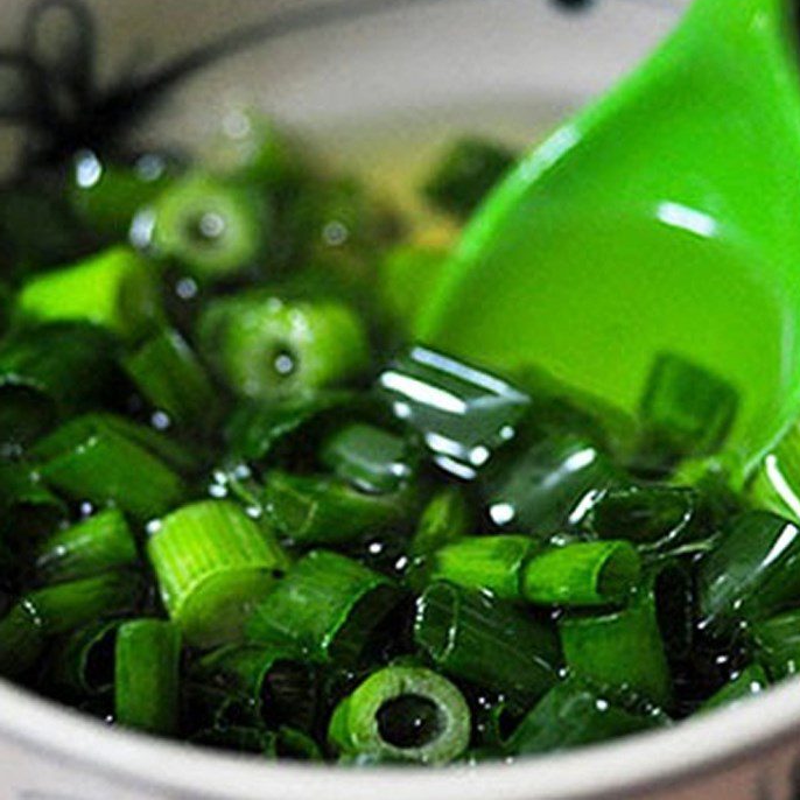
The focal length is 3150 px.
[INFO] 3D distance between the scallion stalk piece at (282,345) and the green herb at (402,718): 4.4 cm
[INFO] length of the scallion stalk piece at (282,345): 1.2 cm
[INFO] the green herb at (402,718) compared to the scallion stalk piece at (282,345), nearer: The green herb
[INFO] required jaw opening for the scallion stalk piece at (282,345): 0.8 cm
